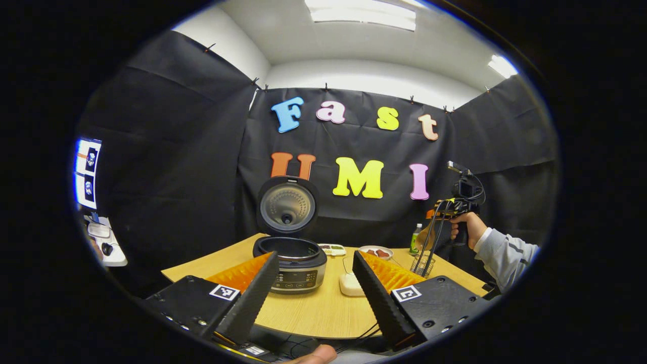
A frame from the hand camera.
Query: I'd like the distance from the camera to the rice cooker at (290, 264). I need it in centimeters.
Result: 34 cm
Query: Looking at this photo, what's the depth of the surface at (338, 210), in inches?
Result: 40 in
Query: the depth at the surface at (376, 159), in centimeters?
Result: 103 cm
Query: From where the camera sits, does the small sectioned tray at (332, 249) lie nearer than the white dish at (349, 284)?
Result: Nope
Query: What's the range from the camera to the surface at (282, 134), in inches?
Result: 42 in
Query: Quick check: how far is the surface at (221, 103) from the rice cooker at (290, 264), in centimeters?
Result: 111 cm
